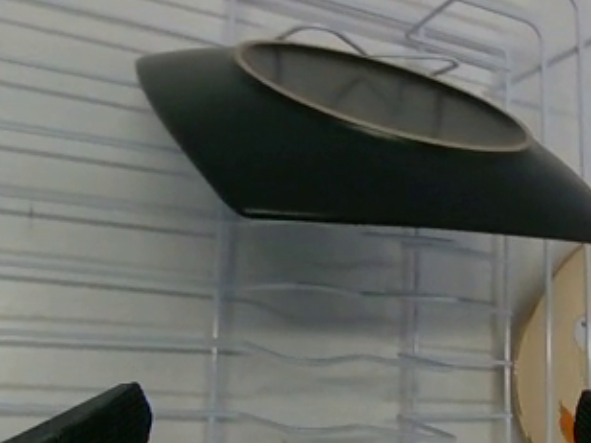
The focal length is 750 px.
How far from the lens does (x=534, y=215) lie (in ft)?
0.88

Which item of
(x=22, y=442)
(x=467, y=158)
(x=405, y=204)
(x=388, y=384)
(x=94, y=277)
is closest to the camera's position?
(x=22, y=442)

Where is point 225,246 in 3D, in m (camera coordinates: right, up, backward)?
(-0.034, -0.013, -0.386)

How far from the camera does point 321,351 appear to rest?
392 millimetres

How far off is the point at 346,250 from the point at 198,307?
8.7 centimetres

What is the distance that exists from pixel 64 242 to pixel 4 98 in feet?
0.23

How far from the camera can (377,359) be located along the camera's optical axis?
0.40 metres

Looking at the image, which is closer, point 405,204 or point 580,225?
point 405,204

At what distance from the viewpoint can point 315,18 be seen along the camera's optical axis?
435 mm

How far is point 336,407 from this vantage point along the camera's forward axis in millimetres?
388

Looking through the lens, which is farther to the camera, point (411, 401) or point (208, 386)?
point (411, 401)

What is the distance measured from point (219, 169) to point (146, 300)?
0.15 metres

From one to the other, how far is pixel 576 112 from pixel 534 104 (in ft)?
0.12

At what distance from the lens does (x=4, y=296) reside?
34.7 cm

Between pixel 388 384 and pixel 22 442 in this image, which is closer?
pixel 22 442

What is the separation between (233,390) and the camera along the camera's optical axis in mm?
372

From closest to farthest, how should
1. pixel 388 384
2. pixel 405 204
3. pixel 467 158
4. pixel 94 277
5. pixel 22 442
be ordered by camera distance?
pixel 22 442 → pixel 405 204 → pixel 467 158 → pixel 94 277 → pixel 388 384

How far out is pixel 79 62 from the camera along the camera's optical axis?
382 millimetres

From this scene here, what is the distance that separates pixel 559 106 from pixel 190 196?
0.26 m

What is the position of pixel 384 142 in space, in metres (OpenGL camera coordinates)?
(0.030, 0.026, -0.256)

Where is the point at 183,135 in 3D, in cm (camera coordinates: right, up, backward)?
(-3.6, 2.7, -25.5)

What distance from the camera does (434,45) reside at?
0.46m

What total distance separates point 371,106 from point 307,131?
3.9 centimetres
